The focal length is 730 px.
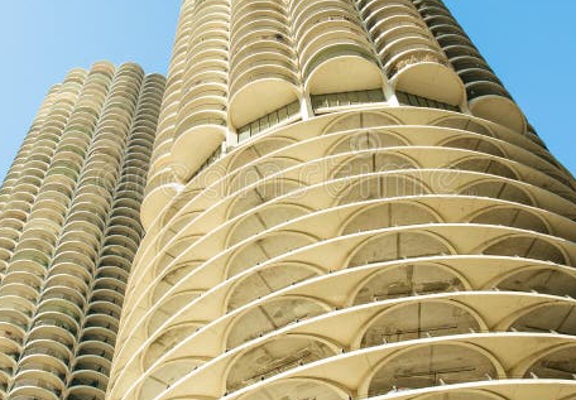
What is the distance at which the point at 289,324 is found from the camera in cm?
2639

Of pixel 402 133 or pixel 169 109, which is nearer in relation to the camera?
pixel 402 133

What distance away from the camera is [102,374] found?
61520 mm

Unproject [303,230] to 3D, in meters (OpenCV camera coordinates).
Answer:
(0.67, 1.27, 30.89)

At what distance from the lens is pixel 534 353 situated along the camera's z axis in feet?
79.0

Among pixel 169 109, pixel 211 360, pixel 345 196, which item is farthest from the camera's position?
pixel 169 109

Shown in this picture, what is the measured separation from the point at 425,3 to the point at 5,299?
145ft

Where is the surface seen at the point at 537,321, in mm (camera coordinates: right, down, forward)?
(8881, 4301, 26208)

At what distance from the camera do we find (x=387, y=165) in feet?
111

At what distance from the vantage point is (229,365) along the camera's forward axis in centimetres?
2687

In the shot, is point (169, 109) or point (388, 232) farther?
point (169, 109)

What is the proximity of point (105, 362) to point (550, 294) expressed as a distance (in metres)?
44.5

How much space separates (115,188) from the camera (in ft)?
261

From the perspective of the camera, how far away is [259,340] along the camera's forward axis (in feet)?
85.5

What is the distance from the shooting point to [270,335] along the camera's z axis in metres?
25.9

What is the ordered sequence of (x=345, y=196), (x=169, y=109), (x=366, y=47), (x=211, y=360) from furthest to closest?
(x=169, y=109), (x=366, y=47), (x=345, y=196), (x=211, y=360)

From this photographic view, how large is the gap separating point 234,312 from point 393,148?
10993 millimetres

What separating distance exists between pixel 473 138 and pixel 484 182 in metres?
4.08

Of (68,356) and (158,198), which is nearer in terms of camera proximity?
(158,198)

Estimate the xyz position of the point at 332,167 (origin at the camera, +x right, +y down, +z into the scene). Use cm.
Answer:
(208, -153, 3375)

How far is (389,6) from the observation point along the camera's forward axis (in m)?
47.5

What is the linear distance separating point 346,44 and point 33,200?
48910 millimetres

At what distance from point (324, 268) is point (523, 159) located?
559 inches
